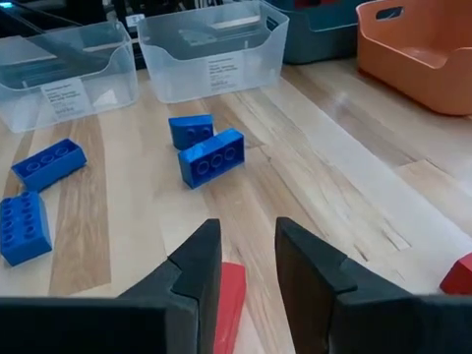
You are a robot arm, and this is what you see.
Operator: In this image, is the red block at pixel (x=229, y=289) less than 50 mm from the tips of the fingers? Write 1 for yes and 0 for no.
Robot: 0
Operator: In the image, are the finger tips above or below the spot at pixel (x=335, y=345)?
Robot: above
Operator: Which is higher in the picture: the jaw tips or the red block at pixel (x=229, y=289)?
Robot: the jaw tips
